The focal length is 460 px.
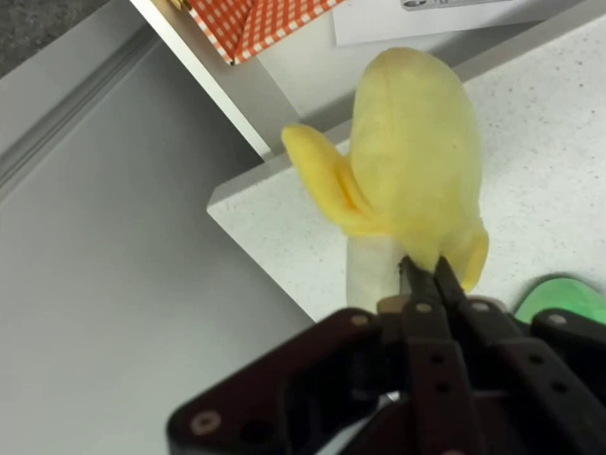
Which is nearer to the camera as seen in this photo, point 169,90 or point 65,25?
point 169,90

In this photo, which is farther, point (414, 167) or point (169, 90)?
point (169, 90)

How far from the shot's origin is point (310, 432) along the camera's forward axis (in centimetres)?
10.4

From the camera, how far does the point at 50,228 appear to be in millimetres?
346

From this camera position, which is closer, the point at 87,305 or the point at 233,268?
the point at 87,305

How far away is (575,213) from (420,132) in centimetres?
22.2

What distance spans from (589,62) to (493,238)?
143 millimetres

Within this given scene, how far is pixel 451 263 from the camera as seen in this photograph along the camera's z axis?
16.5 cm

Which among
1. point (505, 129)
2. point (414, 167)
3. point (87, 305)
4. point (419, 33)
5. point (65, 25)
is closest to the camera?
point (414, 167)

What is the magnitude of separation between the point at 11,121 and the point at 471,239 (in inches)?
13.37

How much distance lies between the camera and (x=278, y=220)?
375mm

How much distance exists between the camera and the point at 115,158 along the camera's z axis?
1.374 ft

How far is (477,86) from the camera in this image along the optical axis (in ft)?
0.90

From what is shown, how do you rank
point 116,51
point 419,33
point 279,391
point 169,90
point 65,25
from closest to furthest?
point 279,391 < point 419,33 < point 116,51 < point 169,90 < point 65,25

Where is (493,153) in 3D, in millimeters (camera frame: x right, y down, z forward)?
(128, -50, 303)

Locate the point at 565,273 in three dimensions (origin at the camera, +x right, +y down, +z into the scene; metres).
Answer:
(0.214, 0.038, 0.362)

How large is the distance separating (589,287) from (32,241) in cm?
42.5

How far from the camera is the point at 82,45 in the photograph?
43.5cm

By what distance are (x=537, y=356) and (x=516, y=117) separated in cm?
22.8

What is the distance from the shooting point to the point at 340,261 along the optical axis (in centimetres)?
39.3

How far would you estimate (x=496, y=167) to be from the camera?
30.9 cm

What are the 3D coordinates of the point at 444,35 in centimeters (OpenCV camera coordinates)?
(12.4, -16.9, 40.0)

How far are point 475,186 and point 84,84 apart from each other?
1.226ft
